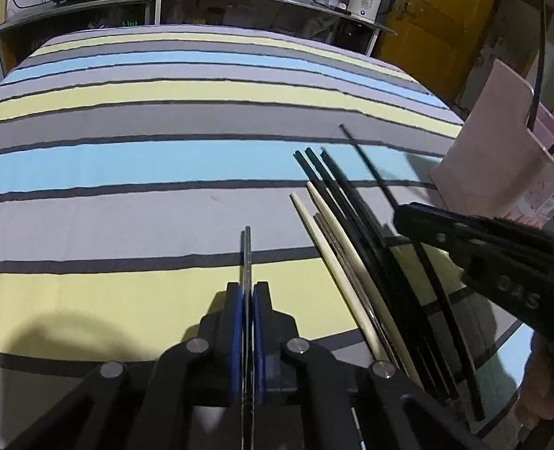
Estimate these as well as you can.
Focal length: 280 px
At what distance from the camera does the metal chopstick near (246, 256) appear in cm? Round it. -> 14
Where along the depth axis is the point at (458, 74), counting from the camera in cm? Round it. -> 145
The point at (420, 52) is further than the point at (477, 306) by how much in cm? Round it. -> 110
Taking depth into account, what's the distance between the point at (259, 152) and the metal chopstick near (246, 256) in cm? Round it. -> 9
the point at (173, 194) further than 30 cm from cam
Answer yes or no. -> No
